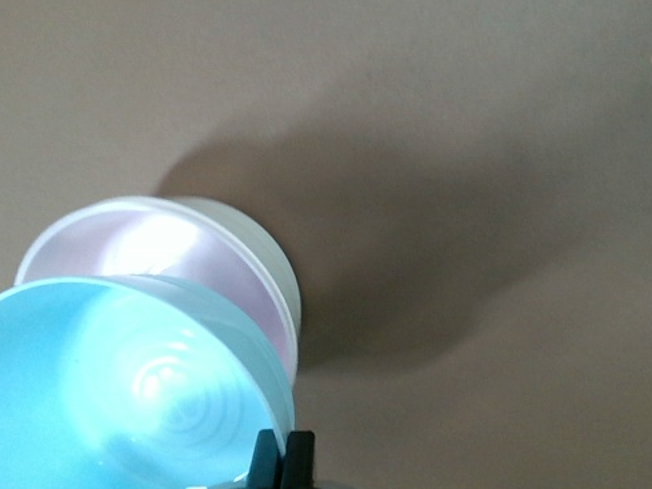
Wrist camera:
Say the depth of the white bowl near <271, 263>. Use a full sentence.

The camera is separated from the white bowl near <271, 263> by 22.1 centimeters.

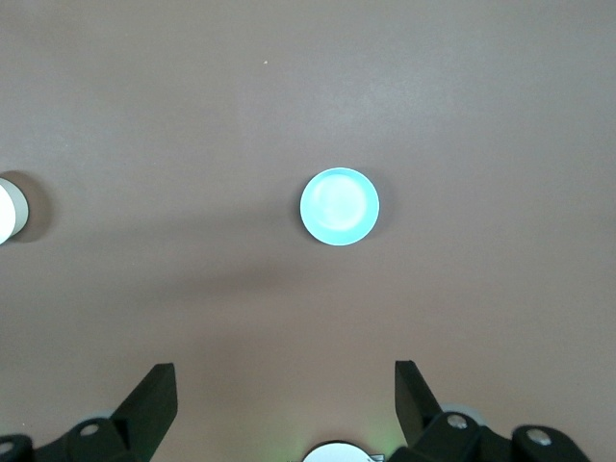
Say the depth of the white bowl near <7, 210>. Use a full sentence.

The camera is separated from the white bowl near <7, 210> by 56.2 centimeters.

